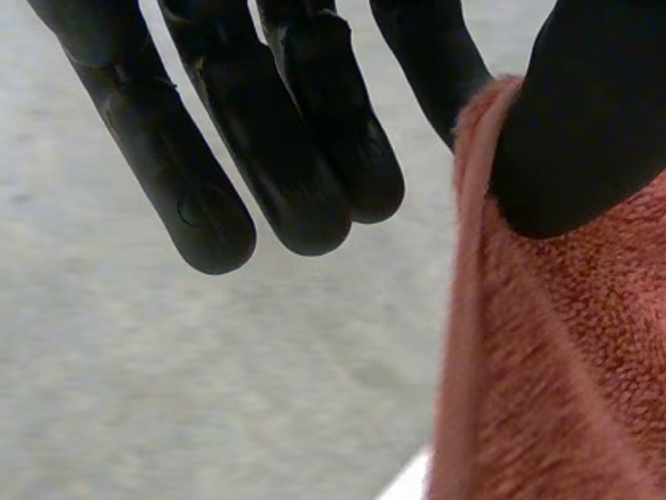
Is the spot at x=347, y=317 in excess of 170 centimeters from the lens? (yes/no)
No.
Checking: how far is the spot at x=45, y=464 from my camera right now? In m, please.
0.615 meters.
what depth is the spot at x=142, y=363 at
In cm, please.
65.5 centimeters.
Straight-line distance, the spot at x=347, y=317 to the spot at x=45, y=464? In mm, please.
336 millimeters.
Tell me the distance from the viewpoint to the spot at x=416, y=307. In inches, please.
29.6 inches.
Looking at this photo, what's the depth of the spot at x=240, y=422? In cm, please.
67.3 centimeters.
